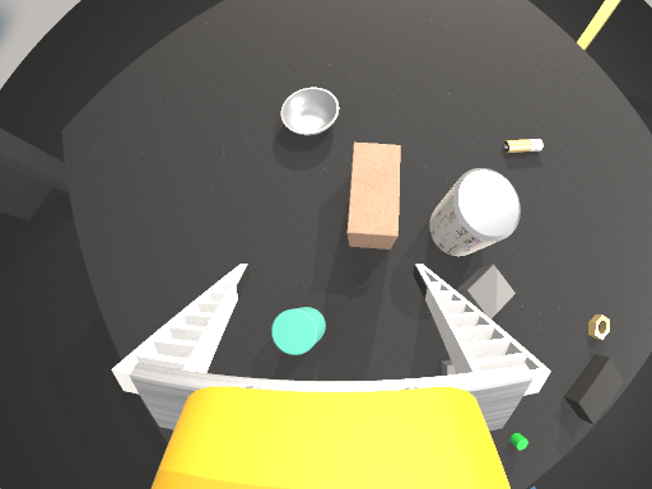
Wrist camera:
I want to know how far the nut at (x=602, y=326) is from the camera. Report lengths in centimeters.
30.2
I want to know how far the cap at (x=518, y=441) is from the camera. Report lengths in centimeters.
28.1
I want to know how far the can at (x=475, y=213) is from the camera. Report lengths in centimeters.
25.4
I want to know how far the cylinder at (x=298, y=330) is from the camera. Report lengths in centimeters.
28.5
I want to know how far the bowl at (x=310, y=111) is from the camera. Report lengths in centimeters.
41.0
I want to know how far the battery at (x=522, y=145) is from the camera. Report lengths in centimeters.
35.3
